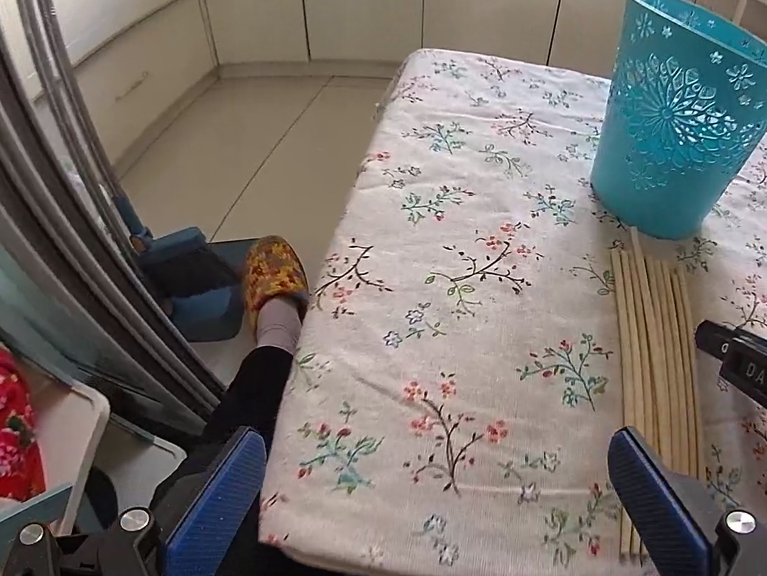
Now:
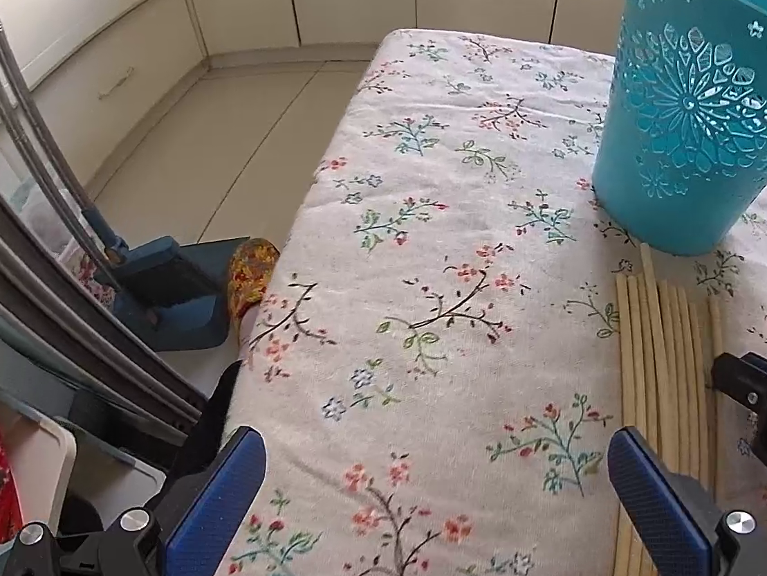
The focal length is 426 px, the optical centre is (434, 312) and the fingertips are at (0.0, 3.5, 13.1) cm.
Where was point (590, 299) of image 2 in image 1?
[591, 266]
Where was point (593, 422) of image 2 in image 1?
[598, 355]
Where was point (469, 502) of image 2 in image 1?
[505, 411]
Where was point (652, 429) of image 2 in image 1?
[645, 364]
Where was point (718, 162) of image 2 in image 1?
[690, 159]
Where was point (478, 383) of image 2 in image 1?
[507, 323]
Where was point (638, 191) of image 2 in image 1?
[627, 184]
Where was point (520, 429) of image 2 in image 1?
[542, 356]
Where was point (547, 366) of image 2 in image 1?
[560, 313]
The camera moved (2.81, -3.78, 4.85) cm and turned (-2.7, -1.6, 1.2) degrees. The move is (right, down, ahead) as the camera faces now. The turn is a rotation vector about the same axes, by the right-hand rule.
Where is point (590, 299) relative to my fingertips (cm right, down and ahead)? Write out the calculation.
In image 1: (591, 266)
Lens distortion: small
Without the rotation = (591, 266) rotated by (2.7, 1.6, -1.2) degrees = (604, 241)
Disparity in y = 241 − 299 = -58 px
Pixels from centre = 241 − 312 = -71 px
Depth = (focal length × move down − pixels from centre × move ahead) / disparity = (426 × (-3.78) − (-71) × 4.85) / (-58) = (-1610.28 − (-344.35)) / (-58) = -1265.93 / (-58) = 21.8 cm
Right of the camera ≈ 8.4 cm
Down from the camera ≈ -0.7 cm
From the fingertips = (right, down, depth) − fingertips = (8.4, -0.7, 21.8) − (0.0, 3.5, 13.1) = (8.4, -4.2, 8.7) cm
Between the fingers? no
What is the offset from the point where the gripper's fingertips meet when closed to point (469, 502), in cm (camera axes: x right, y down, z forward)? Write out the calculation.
In image 1: (505, 411)
Lens distortion: too large to triangulate
Depth by eye ≈ 15.9 cm
Right of the camera ≈ 1.4 cm
Down from the camera ≈ 7.7 cm
From the fingertips = (right, down, depth) − fingertips = (1.4, 7.7, 15.9) − (0.0, 3.5, 13.1) = (1.4, 4.2, 2.8) cm
Between the fingers? no
